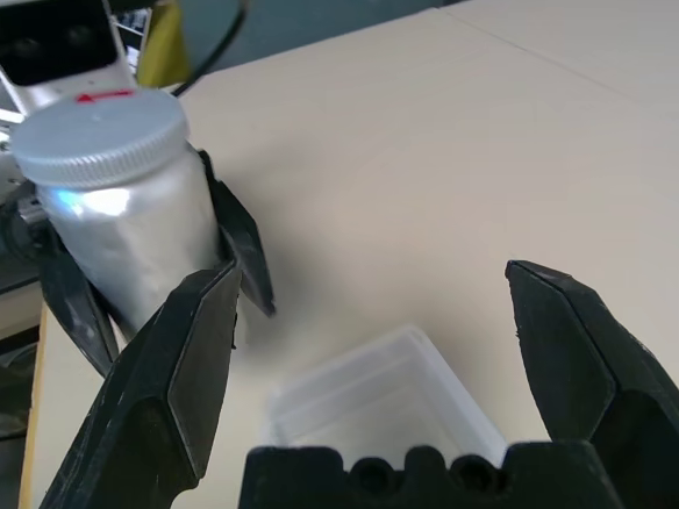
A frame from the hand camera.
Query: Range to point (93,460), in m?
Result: 0.063
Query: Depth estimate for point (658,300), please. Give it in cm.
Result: 30.9
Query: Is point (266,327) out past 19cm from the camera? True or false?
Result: True
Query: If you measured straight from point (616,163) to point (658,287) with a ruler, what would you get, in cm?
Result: 15.9
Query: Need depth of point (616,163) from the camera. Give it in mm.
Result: 426
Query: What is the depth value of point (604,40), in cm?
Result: 63.5
